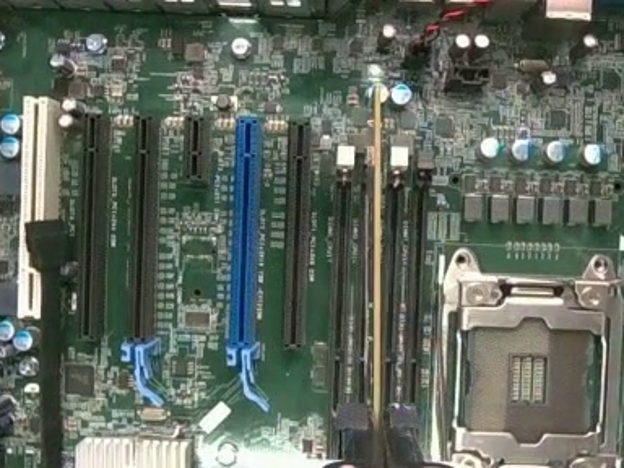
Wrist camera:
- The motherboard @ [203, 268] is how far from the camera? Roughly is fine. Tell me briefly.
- 262 mm from the camera.
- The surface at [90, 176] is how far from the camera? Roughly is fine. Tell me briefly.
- 255 mm from the camera.
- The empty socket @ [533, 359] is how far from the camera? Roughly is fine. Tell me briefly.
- 254 mm from the camera.
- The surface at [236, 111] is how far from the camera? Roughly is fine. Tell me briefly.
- 260 mm from the camera.
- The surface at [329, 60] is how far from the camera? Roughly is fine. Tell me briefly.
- 258 mm from the camera.
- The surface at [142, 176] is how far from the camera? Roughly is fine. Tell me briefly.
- 253 mm from the camera.
